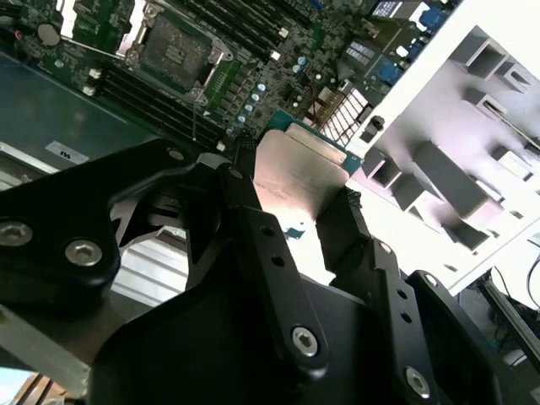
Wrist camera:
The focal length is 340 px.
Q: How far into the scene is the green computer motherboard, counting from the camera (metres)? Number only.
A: 0.349
